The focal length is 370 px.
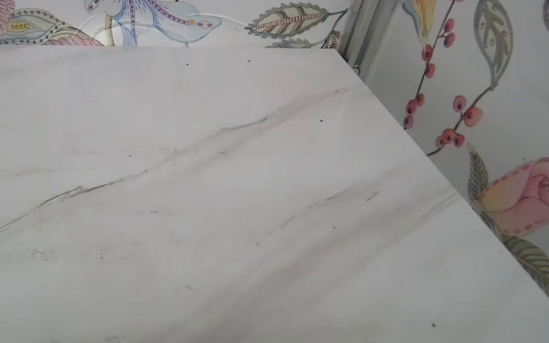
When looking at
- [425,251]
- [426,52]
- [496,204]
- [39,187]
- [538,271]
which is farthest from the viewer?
[426,52]

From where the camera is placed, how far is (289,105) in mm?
373

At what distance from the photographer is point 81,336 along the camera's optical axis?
6.83 inches

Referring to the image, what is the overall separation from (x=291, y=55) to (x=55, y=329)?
1.217 ft

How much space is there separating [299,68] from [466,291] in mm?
257

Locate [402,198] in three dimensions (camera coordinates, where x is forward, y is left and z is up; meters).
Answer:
(0.313, -0.089, -0.018)

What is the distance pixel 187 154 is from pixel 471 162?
26.0 cm

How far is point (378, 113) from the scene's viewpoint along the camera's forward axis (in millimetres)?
397

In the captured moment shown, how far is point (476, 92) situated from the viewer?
390 mm

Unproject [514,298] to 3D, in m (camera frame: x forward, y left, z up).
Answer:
(0.269, -0.135, -0.069)

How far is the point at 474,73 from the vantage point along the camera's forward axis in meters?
0.393

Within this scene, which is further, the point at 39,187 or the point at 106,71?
the point at 106,71

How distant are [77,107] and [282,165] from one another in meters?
0.184

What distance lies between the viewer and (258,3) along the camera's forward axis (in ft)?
1.532

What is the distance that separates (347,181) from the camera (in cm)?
31.1

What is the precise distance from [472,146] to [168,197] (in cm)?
28.5

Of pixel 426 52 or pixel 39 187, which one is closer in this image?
pixel 39 187

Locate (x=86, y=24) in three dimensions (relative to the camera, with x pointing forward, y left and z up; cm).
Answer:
(40.8, 22.7, 16.8)

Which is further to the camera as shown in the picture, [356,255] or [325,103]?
[325,103]

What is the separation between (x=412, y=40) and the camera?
0.460 meters

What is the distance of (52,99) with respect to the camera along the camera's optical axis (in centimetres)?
29.9

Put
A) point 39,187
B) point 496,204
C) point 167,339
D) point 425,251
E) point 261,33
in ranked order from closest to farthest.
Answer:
point 167,339 → point 39,187 → point 425,251 → point 496,204 → point 261,33

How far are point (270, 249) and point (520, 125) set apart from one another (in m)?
0.234
